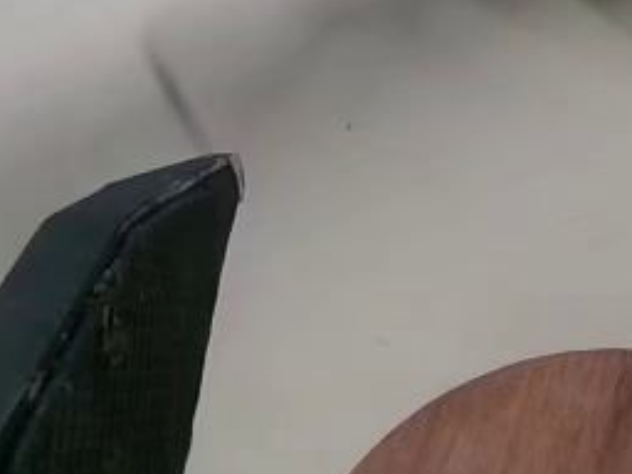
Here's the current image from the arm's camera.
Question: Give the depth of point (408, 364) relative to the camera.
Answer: 26.3 cm

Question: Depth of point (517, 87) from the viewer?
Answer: 34.4 cm

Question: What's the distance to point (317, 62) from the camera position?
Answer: 38.8 cm

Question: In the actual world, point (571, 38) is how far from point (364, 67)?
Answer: 8.1 cm

